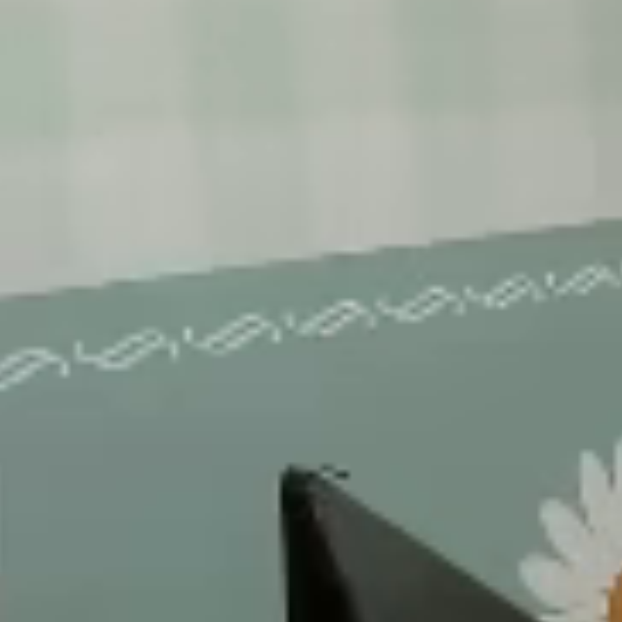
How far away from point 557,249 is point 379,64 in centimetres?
9.0

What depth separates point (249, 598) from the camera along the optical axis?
0.461 m

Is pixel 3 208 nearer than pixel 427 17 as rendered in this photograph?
Yes

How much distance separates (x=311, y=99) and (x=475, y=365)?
10.0 centimetres

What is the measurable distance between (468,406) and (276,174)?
0.098m

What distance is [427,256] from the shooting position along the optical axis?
500 mm

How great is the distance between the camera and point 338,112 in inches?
18.94

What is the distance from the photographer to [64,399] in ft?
1.400

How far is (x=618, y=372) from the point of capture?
54.9 centimetres

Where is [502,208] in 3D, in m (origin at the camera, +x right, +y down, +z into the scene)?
(0.059, -0.032, 0.519)

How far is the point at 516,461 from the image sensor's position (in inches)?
20.54

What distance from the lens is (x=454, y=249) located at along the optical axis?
1.664 ft

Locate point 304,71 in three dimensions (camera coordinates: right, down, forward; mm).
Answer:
(-2, -69, 474)

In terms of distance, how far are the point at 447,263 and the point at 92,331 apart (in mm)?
125

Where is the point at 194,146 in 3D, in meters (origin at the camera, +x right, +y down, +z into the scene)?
(-0.032, -0.045, 0.452)

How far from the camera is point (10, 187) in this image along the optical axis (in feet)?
1.370

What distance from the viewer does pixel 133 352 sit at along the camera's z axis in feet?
1.440

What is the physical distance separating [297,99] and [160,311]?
0.076 metres

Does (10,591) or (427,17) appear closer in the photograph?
(10,591)

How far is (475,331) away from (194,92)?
4.79 inches
